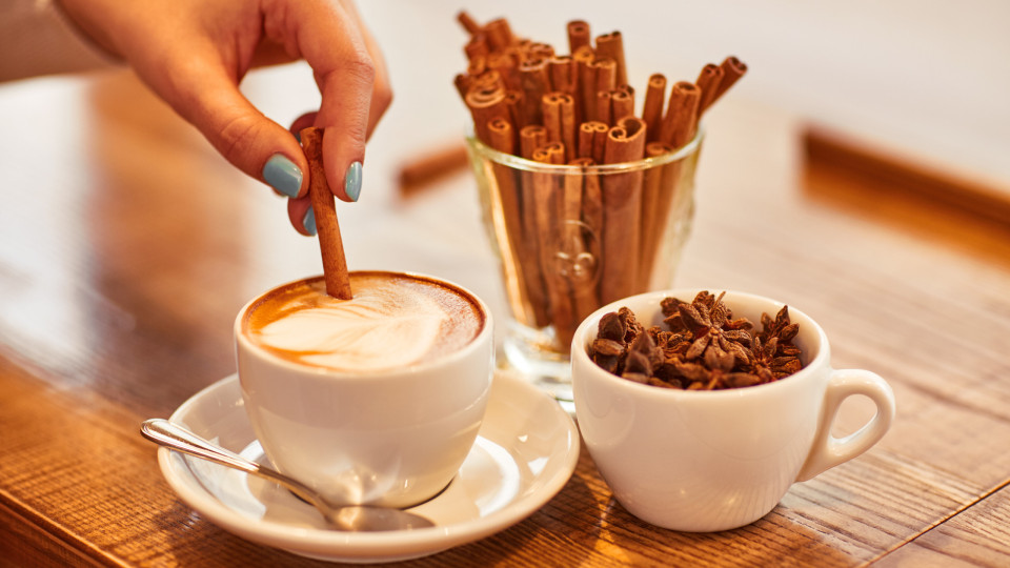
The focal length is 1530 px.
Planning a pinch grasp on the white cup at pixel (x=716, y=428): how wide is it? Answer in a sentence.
The true width of the white cup at pixel (x=716, y=428) is 8.1 cm.

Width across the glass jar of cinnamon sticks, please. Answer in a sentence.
The glass jar of cinnamon sticks is roughly 8.6 cm across.

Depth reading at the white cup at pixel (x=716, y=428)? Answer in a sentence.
The camera depth at the white cup at pixel (x=716, y=428) is 49.5 cm.

